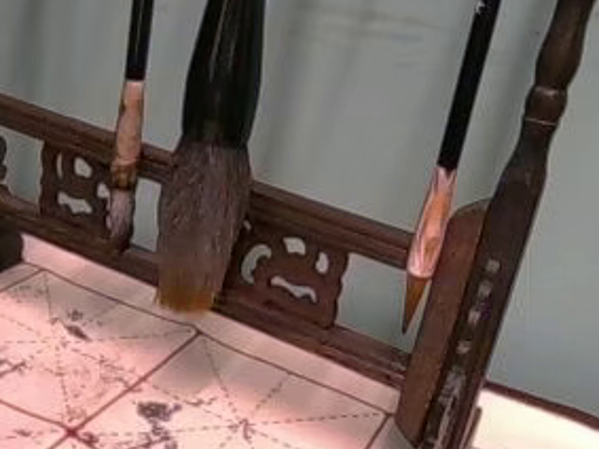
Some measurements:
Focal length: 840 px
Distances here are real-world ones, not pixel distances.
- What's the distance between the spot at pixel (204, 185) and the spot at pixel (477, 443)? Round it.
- 7 in
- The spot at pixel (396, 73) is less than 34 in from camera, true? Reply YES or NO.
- YES
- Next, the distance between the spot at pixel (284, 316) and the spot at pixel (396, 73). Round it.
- 6 in
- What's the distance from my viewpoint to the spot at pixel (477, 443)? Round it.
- 14 in
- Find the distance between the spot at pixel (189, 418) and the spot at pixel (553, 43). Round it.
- 8 in
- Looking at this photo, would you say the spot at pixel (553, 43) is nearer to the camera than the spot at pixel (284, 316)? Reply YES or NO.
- YES
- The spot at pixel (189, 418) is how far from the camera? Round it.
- 14 in
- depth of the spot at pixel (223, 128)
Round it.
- 11 in
